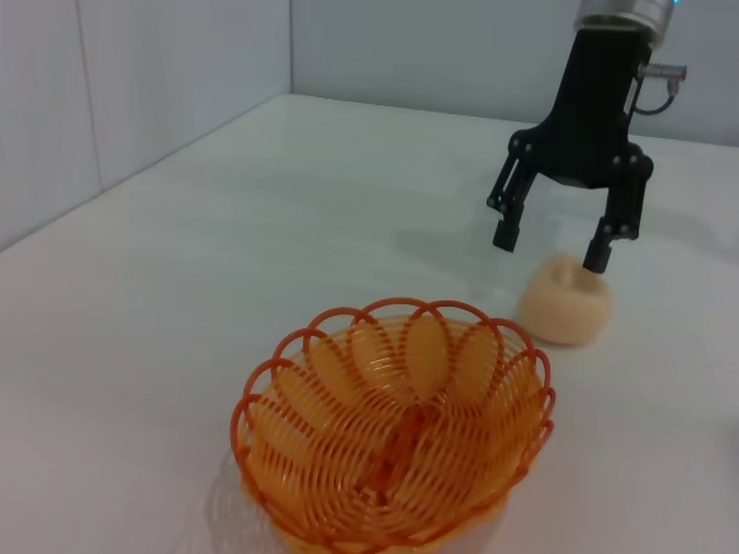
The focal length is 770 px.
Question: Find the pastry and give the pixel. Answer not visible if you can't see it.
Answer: x=565, y=298

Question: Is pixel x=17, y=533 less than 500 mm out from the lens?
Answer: yes

